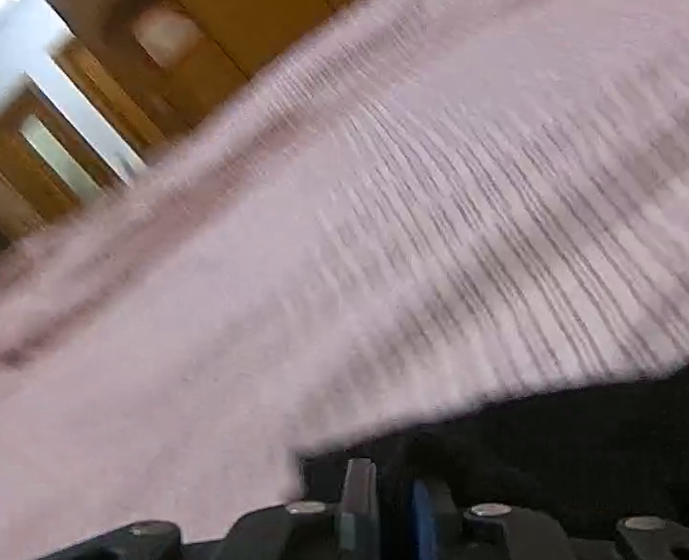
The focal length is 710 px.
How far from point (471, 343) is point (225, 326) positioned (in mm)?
214

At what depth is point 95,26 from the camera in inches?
118.90

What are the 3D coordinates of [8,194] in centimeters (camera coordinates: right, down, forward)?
(-143.0, -37.3, 276.7)

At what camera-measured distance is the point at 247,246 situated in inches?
21.00

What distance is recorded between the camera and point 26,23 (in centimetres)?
332.0

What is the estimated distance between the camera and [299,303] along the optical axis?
36.7 centimetres

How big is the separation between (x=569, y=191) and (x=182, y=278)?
421mm

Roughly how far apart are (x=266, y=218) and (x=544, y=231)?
1.086 ft

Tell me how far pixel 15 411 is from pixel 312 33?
2259mm

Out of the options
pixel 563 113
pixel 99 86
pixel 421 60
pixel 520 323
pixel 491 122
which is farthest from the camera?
pixel 99 86

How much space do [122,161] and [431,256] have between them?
3.261 meters

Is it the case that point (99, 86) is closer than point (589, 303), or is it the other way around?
point (589, 303)

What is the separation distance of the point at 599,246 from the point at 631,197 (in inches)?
0.89

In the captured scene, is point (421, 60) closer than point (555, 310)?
No

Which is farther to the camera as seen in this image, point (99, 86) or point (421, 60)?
point (99, 86)

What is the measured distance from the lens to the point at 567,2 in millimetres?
480

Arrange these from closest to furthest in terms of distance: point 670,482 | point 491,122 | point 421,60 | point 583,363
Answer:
point 670,482, point 583,363, point 491,122, point 421,60

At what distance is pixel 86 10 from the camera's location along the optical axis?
3.004 meters

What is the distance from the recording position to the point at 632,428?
0.147 meters

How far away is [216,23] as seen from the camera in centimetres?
264.4

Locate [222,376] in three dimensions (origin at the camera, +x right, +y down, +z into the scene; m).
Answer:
(-0.065, 0.050, 0.369)

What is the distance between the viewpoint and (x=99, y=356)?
60.6 centimetres

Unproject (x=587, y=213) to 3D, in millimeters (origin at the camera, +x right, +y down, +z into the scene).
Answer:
(88, -25, 248)
